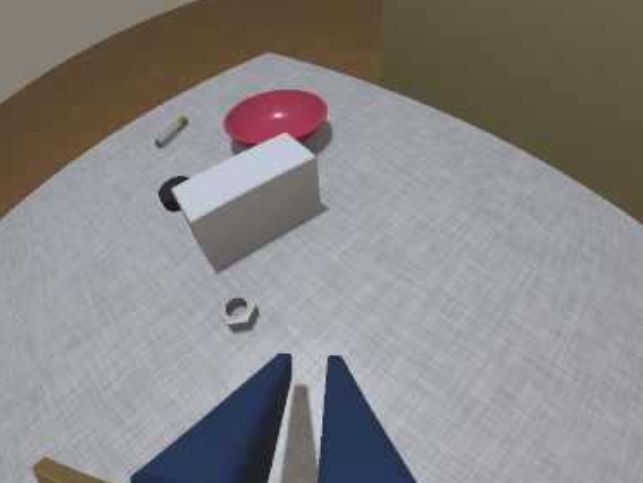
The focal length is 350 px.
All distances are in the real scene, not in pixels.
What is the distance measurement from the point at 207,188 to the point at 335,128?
15.5 centimetres

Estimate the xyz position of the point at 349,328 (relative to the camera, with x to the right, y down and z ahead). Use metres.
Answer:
(0.015, 0.048, 0.187)

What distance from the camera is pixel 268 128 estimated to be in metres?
0.306

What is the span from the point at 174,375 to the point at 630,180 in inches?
26.20

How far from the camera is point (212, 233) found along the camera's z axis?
7.64 inches

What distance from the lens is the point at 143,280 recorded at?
215 millimetres

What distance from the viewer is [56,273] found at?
223mm

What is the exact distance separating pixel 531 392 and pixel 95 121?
2311mm

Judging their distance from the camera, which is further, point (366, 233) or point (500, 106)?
point (500, 106)

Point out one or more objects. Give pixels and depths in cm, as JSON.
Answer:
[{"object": "bowl", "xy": [276, 116], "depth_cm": 31.4}, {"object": "nut", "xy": [238, 302], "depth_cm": 19.7}, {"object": "battery", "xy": [171, 131], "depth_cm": 31.3}, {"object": "block", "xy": [250, 197], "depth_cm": 19.5}, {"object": "cap", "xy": [168, 195], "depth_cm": 24.7}]

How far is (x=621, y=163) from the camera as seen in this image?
1.358 feet

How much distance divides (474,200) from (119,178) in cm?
30.8

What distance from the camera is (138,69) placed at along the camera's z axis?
2184mm

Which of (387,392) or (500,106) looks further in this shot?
(500,106)

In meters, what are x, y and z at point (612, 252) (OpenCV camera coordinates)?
(0.223, 0.008, 0.203)

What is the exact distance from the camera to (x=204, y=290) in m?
0.208

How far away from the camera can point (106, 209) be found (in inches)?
10.34
